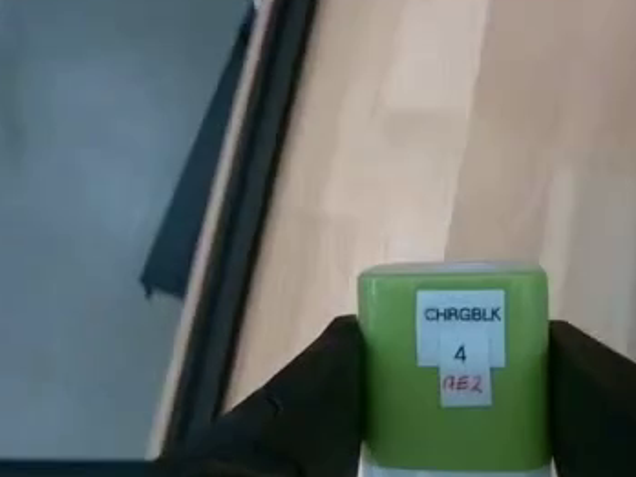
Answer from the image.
Need depth of the spot at <72, 17> from the camera. Approx. 127.8 centimeters.
does the camera sit more than 60 centimeters from the spot at <382, 119>
(Y/N) N.
What is the distance between the spot at <426, 368> and the small green charger block near <455, 379>, measured point to point? Approx. 0.5 centimeters.
Distance of the small green charger block near <455, 379> from the lens? Approx. 8.9 centimeters.
Looking at this photo, what's the depth of the spot at <22, 57>? Approx. 129.5 centimeters.
I'd like the distance from the camera to the spot at <216, 443>. Approx. 6.4 centimeters.
farther from camera: the spot at <209, 68> than the spot at <426, 368>? (Y/N) Y.
i need the depth for the spot at <114, 99> Approx. 119.8 centimeters.
